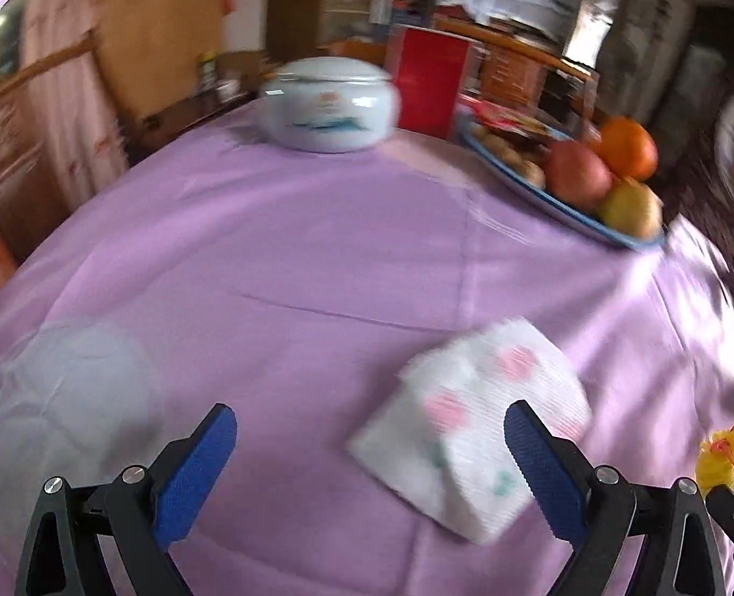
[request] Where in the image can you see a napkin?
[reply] (470, 431)
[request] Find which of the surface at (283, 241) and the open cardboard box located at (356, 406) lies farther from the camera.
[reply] Open cardboard box not visible
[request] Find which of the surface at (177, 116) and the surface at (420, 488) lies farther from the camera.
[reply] The surface at (177, 116)
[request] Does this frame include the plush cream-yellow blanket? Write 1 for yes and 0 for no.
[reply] 0
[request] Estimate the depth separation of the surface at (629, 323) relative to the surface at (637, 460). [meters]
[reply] Roughly 0.077 m
